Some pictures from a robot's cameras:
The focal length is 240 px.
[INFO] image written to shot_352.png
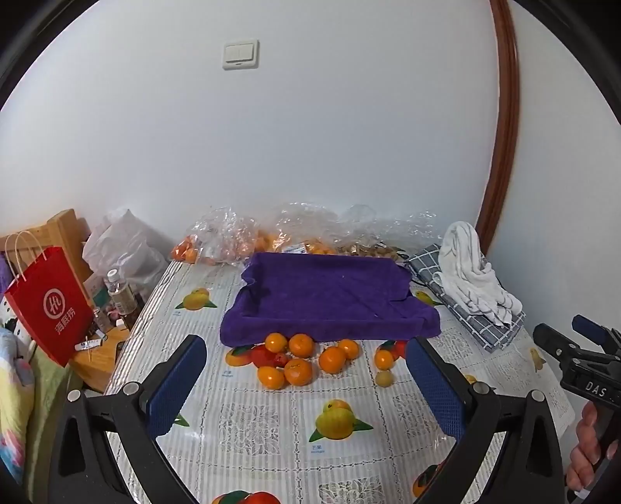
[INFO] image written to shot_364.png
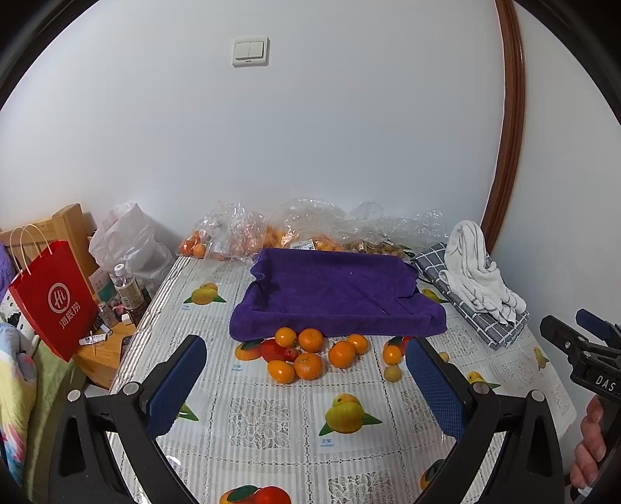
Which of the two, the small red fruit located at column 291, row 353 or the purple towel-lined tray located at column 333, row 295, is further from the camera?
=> The purple towel-lined tray.
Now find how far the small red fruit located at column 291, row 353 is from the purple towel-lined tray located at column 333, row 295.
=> 16.9 centimetres.
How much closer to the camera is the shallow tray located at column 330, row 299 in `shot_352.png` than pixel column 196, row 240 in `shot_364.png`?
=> 7.6 centimetres.
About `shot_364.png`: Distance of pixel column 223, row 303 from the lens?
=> 43.7 centimetres.
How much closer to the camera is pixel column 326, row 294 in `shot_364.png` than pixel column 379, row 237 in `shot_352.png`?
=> 7.7 centimetres.
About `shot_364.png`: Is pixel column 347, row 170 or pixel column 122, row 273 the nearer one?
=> Pixel column 122, row 273.
